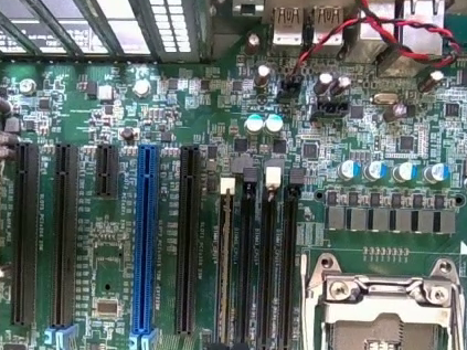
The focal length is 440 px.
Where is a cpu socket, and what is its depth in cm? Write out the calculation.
Position in the image: (382, 343)
Opposite edges: (319, 338), (463, 345)
Size in pixels = √((463 − 319)² + (345 − 338)²) = 144 px
Real size ≈ 6.7 cm
Depth = focal length × real size / size in pixels = 440 × 6.7 / 144 = 20.5 cm
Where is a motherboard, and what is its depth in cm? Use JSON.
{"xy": [106, 272], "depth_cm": 21.7}
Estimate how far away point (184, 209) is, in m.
0.205
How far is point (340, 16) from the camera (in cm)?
19.1
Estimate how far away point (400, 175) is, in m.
0.200
